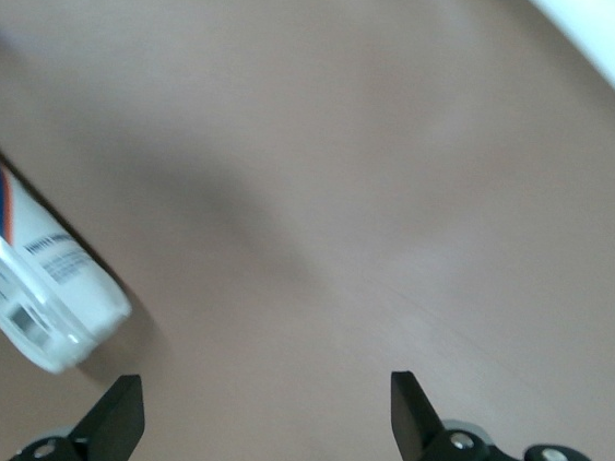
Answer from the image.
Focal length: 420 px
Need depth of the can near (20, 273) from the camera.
271 millimeters
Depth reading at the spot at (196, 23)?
343 millimeters
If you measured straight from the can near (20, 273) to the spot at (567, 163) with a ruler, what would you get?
419 millimeters
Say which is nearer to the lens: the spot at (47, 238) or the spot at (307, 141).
The spot at (47, 238)
